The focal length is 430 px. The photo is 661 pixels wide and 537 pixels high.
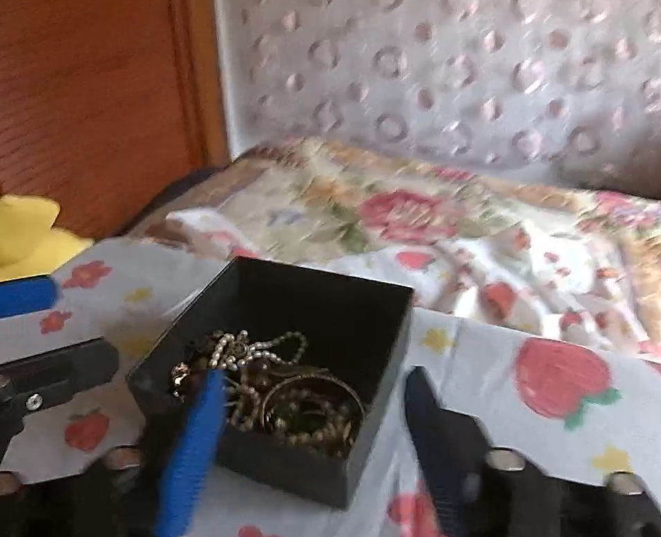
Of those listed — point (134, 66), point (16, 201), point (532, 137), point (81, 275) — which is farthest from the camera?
point (532, 137)

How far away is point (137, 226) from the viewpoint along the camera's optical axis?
0.966 meters

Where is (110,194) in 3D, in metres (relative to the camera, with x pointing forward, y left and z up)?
(0.994, 0.573, 0.193)

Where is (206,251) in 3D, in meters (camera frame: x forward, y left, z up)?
(0.779, 0.234, 0.032)

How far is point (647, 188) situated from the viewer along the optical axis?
1.577m

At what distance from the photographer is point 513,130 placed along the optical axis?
177.3 cm

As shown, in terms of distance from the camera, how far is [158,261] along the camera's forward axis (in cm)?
40.5

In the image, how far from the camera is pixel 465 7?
1543 millimetres

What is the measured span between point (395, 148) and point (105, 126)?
144.6 centimetres

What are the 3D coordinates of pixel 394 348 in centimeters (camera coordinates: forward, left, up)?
(22.2, -3.4, -4.2)

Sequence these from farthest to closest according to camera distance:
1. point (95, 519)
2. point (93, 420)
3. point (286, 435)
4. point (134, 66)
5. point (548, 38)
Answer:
point (548, 38)
point (134, 66)
point (93, 420)
point (286, 435)
point (95, 519)

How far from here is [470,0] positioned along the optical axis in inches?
59.63

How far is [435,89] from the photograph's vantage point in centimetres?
180.7

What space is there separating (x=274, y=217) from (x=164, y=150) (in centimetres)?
44.1

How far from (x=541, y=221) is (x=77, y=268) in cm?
101.7

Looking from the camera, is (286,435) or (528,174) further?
(528,174)

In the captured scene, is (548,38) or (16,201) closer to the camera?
(16,201)

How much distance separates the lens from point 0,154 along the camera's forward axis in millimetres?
658

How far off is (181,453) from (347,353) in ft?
0.681

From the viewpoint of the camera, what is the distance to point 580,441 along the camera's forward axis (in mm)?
217

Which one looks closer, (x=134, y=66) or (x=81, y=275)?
(x=81, y=275)

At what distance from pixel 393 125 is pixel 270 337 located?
186.4 cm

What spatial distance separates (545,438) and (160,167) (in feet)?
3.917
